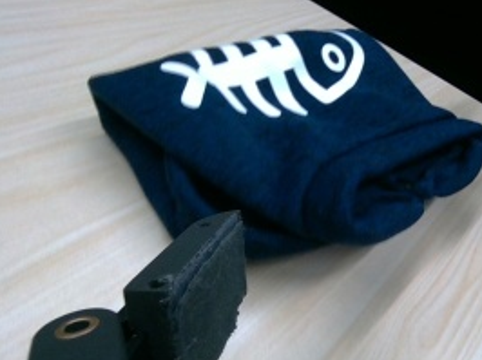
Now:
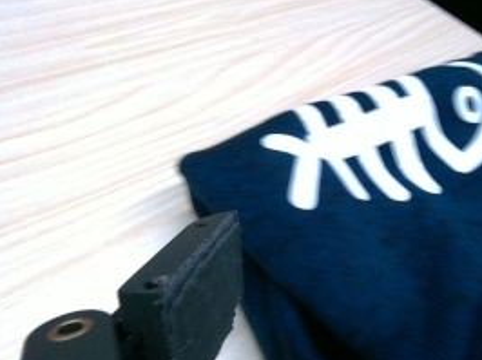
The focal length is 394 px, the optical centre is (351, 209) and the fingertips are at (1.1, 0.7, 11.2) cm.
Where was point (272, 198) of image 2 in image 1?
[166, 98]
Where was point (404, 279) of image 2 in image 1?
[269, 152]
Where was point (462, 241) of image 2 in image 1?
[319, 136]
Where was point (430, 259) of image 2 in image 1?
[291, 143]
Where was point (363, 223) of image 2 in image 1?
[240, 122]
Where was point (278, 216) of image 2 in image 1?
[170, 108]
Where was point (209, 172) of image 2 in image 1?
[114, 82]
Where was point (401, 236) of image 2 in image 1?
[270, 133]
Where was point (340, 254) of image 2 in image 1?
[218, 133]
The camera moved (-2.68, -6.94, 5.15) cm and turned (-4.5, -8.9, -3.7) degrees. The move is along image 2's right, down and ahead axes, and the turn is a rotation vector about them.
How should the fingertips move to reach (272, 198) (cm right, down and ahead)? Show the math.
In image 1: (166, 98)
Lens distortion: small
Without the rotation = (166, 98) rotated by (4.5, 8.9, 3.7) degrees = (241, 62)
Disparity in y = 62 - 198 = -136 px
Pixels from centre = 62 - 209 = -147 px
Depth = (focal length × move down - pixels from centre × move ahead) / disparity = (394 × (-6.94) - (-147) × 5.15) / (-136) = (-2734.36 - (-757.05)) / (-136) = -1977.31 / (-136) = 14.5 cm
Right of the camera = (x - centre x) × depth / focal length = (272 - 351) × 14.5 / 394 = -2.9 cm
Down from the camera = (y - centre y) × depth / focal length = (198 - 209) × 14.5 / 394 = -0.4 cm
Offset = (right, down, depth) - fingertips = (-2.9, -0.4, 14.5) - (1.1, 0.7, 11.2) = (-4.0, -1.1, 3.3) cm
Between the fingers? no
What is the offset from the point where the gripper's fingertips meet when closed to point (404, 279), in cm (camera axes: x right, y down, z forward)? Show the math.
In image 1: (269, 152)
Lens distortion: small
Without the rotation = (269, 152) rotated by (4.5, 8.9, 3.7) degrees = (335, 118)
Disparity in y = 118 - 279 = -161 px
Pixels from centre = 118 - 209 = -91 px
Depth = (focal length × move down - pixels from centre × move ahead) / disparity = (394 × (-6.94) - (-91) × 5.15) / (-161) = (-2734.36 - (-468.65)) / (-161) = -2265.71 / (-161) = 14.1 cm
Right of the camera = (x - centre x) × depth / focal length = (404 - 351) × 14.1 / 394 = 1.9 cm
Down from the camera = (y - centre y) × depth / focal length = (279 - 209) × 14.1 / 394 = 2.5 cm
Offset = (right, down, depth) - fingertips = (1.9, 2.5, 14.1) - (1.1, 0.7, 11.2) = (0.8, 1.8, 2.9) cm
Between the fingers? no
